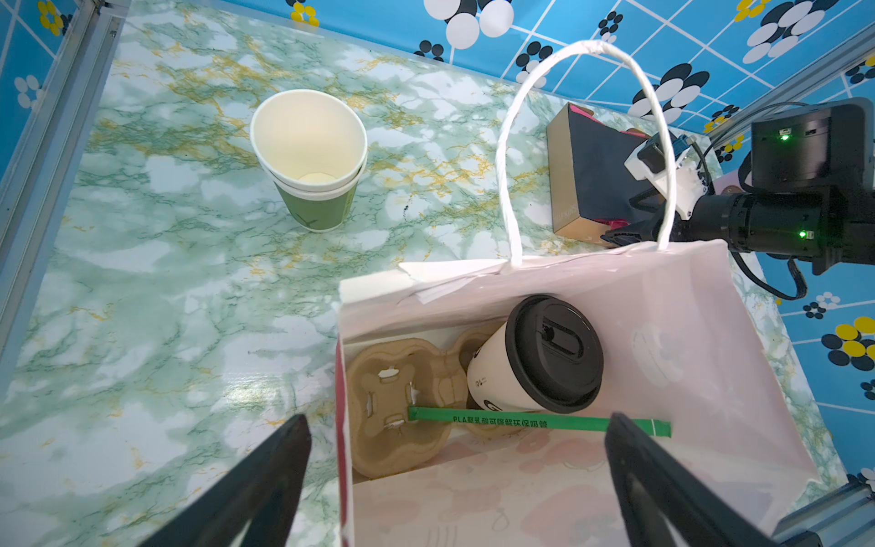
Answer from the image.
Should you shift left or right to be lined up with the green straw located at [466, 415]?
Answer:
right
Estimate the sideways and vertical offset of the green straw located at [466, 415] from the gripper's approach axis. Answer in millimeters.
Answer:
14 mm to the right, then 166 mm down
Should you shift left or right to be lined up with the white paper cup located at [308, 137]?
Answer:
left
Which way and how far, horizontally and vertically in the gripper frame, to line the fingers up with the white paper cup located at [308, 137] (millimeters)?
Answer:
137 mm to the left, then 52 mm up
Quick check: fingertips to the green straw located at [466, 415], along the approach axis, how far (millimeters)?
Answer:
132 mm
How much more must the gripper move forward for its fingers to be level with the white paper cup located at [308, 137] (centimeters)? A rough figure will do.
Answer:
25 cm
